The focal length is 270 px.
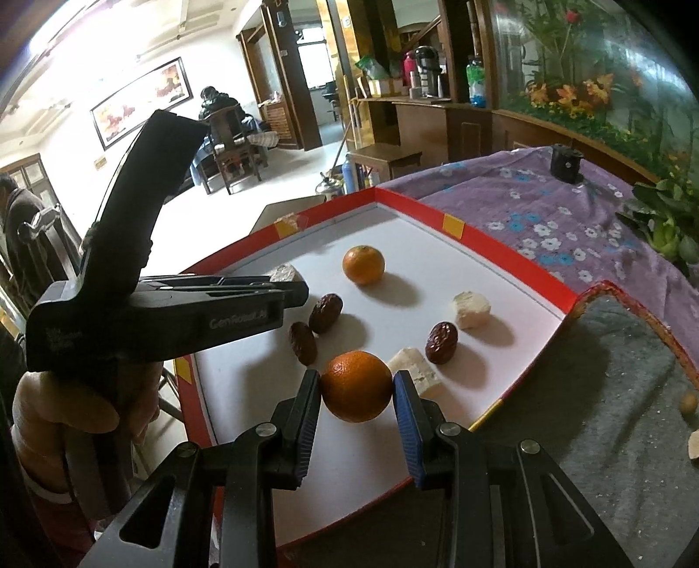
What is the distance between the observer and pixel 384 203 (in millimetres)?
309

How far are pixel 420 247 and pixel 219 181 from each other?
3.601m

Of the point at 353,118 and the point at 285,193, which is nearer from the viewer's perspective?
the point at 353,118

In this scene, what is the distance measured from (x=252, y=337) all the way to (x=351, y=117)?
2.152 meters

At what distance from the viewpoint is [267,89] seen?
10.333ft

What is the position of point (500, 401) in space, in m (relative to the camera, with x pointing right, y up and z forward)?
(0.072, -0.044, 0.112)

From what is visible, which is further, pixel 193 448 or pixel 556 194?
pixel 556 194

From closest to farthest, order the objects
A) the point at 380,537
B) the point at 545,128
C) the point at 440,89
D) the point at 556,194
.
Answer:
the point at 380,537 < the point at 556,194 < the point at 545,128 < the point at 440,89

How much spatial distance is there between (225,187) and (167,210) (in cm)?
98.5

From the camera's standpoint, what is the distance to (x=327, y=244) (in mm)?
272

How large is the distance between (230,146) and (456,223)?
297.5 centimetres

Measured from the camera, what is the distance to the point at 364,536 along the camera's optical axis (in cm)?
10.5

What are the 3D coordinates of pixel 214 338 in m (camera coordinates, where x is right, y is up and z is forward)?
(-0.054, -0.011, 0.094)

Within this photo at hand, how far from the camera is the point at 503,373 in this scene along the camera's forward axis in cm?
14.8

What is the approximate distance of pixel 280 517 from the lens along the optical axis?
11.0 centimetres

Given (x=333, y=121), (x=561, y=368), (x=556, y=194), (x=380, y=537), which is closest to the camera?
(x=380, y=537)

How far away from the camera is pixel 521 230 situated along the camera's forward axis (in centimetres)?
25.6

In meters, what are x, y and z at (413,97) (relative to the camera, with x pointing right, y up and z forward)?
(0.361, 1.278, 1.207)

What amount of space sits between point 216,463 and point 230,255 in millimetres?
239

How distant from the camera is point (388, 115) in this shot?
1.699 m

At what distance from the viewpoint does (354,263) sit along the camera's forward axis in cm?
20.3

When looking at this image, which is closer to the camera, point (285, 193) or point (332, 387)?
point (332, 387)

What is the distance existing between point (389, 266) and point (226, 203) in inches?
109.56
